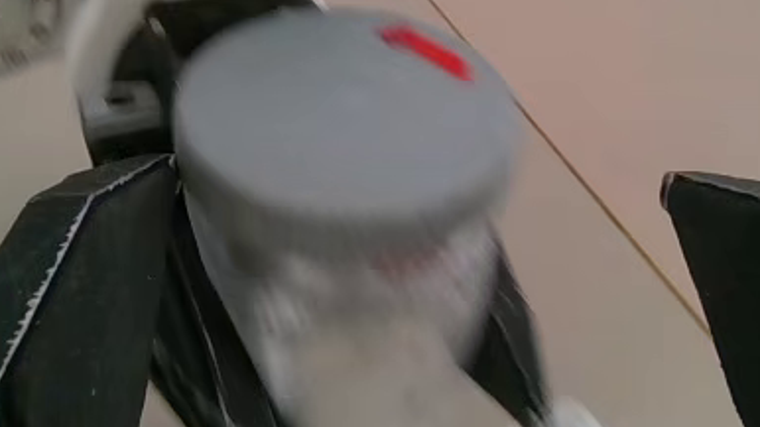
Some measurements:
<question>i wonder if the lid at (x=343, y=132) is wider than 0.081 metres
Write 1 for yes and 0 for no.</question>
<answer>0</answer>
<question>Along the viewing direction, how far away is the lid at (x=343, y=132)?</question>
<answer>about 10.1 centimetres</answer>
